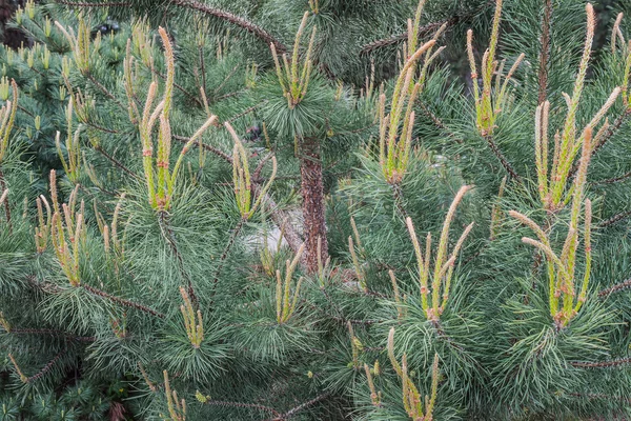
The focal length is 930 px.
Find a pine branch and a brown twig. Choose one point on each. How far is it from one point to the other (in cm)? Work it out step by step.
Pine branch: pixel (176, 251), depth ≈ 114.8 cm
Brown twig: pixel (404, 36), depth ≈ 152.6 cm
Offset in the image plane ≈ 46.3 cm
Depth offset = 152.6 − 114.8 = 37.8 cm
Distance = √(offset in the image plane² + depth offset²) = √(46.3² + 37.8²) = 59.8 cm
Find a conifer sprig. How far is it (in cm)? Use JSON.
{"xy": [569, 134], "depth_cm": 100.7}
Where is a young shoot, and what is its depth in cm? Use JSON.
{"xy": [570, 247], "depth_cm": 96.4}
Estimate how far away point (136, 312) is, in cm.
133.1
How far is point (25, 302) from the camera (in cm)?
146.0
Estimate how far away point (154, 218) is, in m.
1.112
